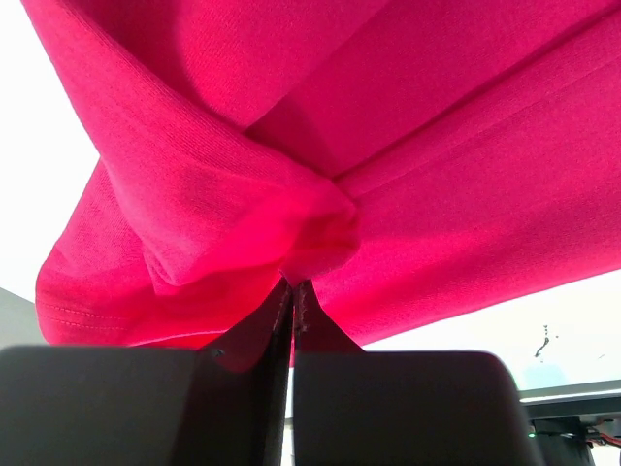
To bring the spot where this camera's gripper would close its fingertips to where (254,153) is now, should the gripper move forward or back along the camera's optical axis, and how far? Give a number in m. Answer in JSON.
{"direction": "back", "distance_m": 0.041}

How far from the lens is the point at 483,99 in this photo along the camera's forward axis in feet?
0.354

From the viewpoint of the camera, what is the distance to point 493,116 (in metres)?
0.111

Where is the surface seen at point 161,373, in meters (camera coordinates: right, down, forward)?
(-0.013, 0.012, 0.033)

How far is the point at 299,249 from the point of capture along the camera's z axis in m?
0.148

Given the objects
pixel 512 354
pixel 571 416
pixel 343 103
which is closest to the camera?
pixel 343 103

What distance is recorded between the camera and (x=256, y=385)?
0.166ft

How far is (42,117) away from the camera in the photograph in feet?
0.449

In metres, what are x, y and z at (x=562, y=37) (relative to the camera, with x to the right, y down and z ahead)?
(0.064, -0.051, 0.096)

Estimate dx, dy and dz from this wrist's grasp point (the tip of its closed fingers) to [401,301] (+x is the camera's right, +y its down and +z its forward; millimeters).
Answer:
(48, 13, 27)

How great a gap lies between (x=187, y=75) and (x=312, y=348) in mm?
70

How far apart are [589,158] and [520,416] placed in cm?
11.9

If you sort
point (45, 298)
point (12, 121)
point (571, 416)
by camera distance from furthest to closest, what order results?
point (571, 416) → point (45, 298) → point (12, 121)

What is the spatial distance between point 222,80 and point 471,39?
0.212 feet

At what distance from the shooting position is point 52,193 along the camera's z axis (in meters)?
0.169

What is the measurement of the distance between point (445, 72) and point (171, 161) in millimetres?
80

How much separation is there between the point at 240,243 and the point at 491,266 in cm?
10.1

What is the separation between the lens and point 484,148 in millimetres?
120

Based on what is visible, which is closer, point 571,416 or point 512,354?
point 512,354

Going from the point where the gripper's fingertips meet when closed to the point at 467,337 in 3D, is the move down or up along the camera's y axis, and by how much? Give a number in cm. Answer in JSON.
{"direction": "down", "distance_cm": 4.2}

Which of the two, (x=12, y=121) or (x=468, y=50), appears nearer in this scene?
(x=468, y=50)

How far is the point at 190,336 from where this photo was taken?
0.613 ft

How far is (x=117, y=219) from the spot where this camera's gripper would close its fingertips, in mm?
78

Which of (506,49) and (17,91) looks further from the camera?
(17,91)

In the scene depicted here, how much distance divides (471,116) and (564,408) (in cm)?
26.7

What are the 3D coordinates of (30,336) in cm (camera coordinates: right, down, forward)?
(-22.2, 7.9, 29.8)

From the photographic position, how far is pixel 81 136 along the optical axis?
0.141m
